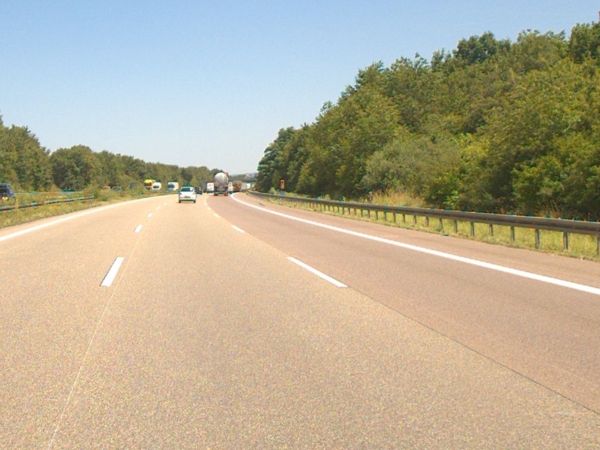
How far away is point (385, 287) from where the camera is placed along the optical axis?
52.9 feet

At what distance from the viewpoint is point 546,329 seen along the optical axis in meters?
11.3

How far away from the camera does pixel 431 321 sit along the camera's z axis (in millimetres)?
12023

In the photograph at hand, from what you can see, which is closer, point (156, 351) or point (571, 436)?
point (571, 436)

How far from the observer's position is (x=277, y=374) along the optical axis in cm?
844

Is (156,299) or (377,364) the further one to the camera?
(156,299)

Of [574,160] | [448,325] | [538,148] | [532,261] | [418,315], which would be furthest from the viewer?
[538,148]

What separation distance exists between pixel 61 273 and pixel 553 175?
26.7m

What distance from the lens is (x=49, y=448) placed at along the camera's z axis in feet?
19.6

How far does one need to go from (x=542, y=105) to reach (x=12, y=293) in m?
33.6

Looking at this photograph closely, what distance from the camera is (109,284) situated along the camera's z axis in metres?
16.0

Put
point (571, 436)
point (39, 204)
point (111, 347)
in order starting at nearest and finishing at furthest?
point (571, 436) < point (111, 347) < point (39, 204)

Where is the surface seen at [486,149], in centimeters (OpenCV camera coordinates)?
(926, -362, 5113)

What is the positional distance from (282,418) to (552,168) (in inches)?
1387

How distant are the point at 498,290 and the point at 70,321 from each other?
23.5 feet

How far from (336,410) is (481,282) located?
1039 cm

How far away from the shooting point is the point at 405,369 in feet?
28.7

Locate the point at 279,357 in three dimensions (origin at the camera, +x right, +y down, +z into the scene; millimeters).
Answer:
(-196, 1164, 9305)

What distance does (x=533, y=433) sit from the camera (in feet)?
21.7

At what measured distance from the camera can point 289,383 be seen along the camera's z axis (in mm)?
7924

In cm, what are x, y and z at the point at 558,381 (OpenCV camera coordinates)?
(206, 119, 838)

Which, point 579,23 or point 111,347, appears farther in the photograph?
point 579,23

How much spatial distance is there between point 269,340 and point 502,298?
532 centimetres
